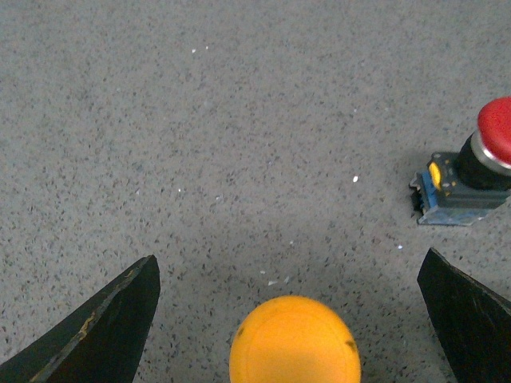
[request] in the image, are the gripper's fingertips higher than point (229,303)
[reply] Yes.
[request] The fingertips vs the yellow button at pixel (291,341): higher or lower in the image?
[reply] The fingertips are higher in the image.
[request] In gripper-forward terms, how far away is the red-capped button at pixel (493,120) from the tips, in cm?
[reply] The red-capped button at pixel (493,120): 5.8 centimeters.
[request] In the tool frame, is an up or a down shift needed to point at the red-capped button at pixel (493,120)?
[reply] To aim directly at the red-capped button at pixel (493,120), the end effector must shift, in its own frame, up.
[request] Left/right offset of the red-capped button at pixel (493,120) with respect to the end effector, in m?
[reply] 0.095 meters to the right to line up with the red-capped button at pixel (493,120).
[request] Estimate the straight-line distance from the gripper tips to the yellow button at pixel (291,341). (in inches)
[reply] The fingertips are 0.9 inches from the yellow button at pixel (291,341).
